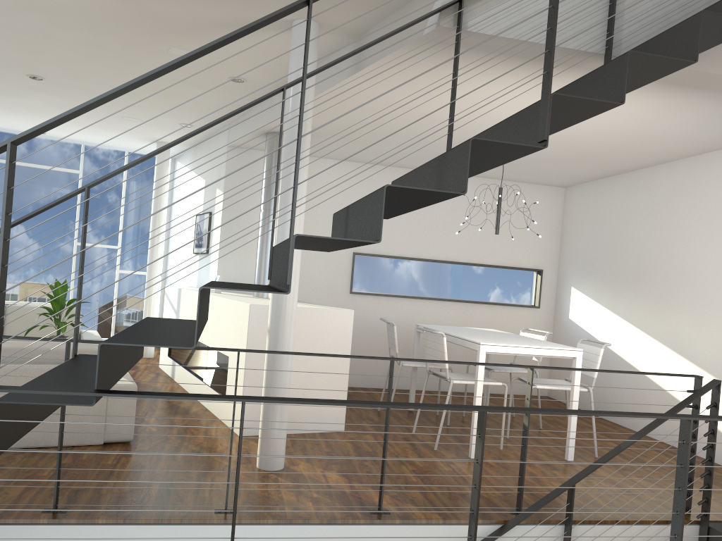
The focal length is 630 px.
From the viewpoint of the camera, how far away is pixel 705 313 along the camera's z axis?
4500 mm

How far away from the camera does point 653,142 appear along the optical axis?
175 inches

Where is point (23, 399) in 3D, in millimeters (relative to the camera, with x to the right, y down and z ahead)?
(-883, 296, 1636)

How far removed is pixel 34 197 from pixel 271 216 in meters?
3.82

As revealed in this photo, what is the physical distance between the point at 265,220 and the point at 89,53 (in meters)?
1.72

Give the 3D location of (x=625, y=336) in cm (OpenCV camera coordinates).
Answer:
(227, 43, 538)

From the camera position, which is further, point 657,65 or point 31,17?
point 31,17

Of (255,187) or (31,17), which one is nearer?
(31,17)

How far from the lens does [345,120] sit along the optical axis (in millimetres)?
4520

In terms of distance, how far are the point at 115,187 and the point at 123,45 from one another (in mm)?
4078

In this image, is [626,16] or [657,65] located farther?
[626,16]

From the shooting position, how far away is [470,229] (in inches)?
250

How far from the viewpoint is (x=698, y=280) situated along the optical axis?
4592 millimetres

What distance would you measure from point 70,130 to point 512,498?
593cm

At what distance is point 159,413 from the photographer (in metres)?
4.39

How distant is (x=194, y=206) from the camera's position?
6.83 m

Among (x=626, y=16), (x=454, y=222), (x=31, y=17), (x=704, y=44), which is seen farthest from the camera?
(x=454, y=222)

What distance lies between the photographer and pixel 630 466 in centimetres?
401

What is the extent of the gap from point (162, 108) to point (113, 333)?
3.43 metres

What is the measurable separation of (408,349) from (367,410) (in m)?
1.29

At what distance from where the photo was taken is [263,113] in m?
4.94

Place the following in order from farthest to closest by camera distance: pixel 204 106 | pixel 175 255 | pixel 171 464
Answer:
1. pixel 175 255
2. pixel 204 106
3. pixel 171 464

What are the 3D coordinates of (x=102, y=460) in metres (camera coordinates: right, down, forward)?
(-1.35, 0.91, 3.27)
